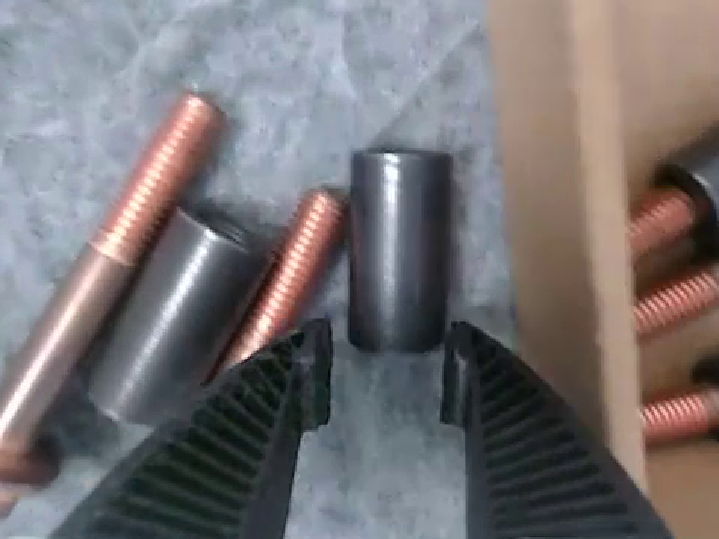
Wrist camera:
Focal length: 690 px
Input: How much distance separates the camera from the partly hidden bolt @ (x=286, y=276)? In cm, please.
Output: 12.9
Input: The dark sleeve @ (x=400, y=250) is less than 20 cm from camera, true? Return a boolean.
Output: True
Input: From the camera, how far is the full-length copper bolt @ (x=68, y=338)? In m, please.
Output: 0.121
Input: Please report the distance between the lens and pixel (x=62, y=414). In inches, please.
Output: 5.2
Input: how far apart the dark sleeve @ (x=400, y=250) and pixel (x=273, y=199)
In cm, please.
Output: 2.8
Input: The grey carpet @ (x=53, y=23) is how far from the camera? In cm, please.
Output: 12.2
